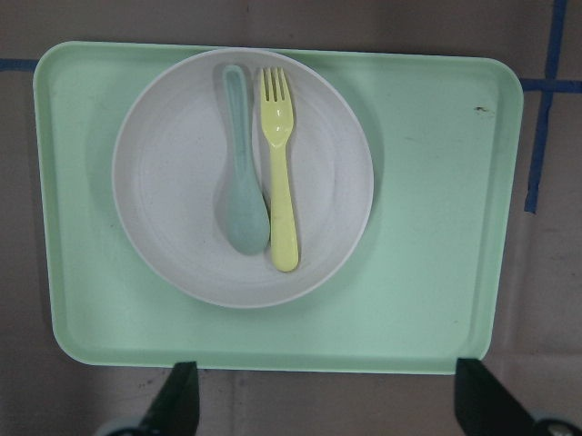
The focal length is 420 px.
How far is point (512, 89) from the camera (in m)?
0.33
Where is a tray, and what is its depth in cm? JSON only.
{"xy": [406, 306], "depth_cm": 36.8}
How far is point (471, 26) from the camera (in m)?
0.32
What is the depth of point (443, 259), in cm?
36.0
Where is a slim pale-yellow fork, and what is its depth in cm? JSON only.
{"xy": [277, 122], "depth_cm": 32.4}
